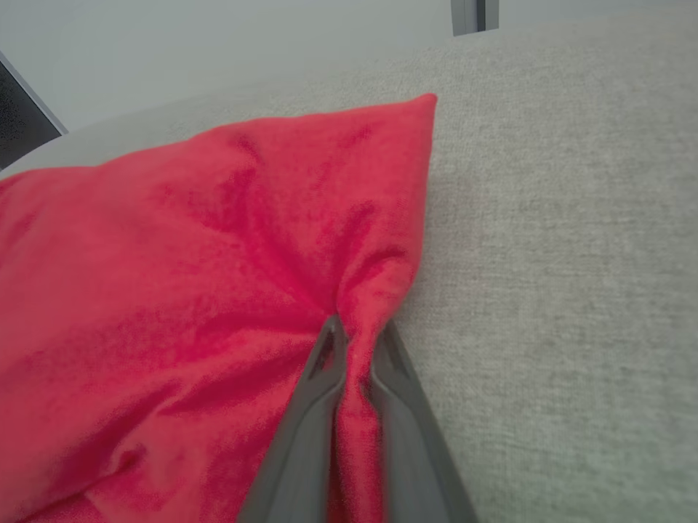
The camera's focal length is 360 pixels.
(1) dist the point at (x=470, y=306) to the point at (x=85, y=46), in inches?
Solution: ~38in
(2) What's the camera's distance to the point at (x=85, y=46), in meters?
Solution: The camera is 0.74m from the point at (x=85, y=46).
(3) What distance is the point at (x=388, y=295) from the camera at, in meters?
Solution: I'd estimate 0.09m.
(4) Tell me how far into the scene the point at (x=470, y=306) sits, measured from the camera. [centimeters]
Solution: Around 10cm.
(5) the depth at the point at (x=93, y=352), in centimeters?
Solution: The depth is 9cm.
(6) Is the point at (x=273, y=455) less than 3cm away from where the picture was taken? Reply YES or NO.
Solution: NO.
